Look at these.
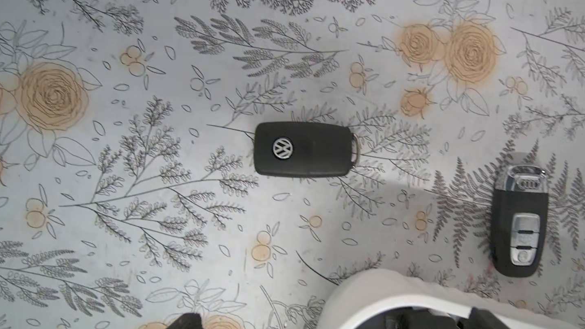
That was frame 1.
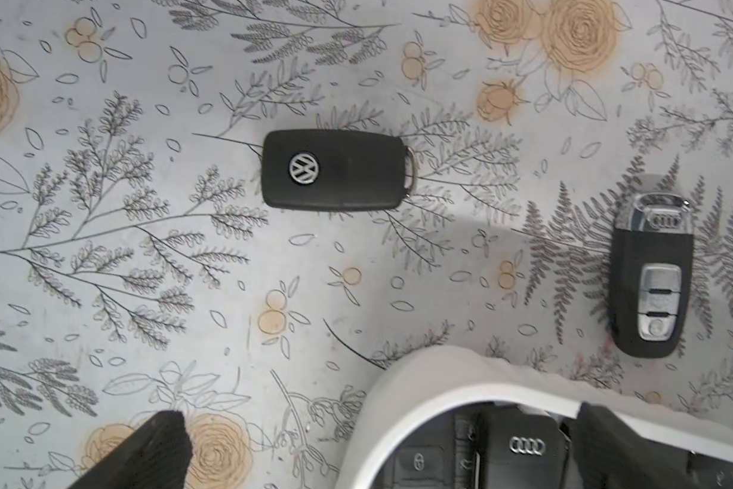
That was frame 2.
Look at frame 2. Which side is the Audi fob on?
right

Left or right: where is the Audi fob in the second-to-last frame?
right

